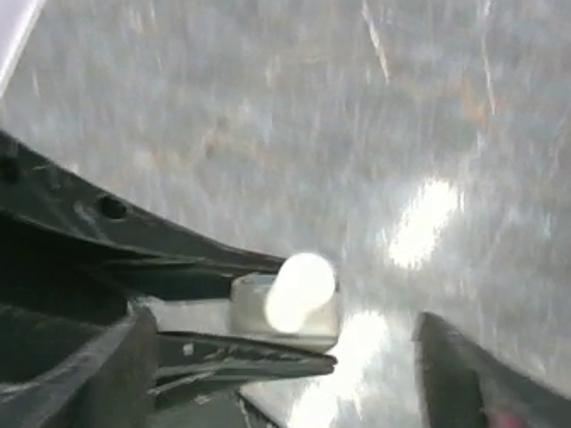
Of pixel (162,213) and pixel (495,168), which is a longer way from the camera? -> pixel (162,213)
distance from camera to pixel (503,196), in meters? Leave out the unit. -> 0.489
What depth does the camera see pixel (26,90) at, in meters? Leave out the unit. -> 0.726
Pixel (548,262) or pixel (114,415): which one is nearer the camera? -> pixel (114,415)
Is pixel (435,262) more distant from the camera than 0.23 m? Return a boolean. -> true
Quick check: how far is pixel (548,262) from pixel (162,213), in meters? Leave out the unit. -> 0.343
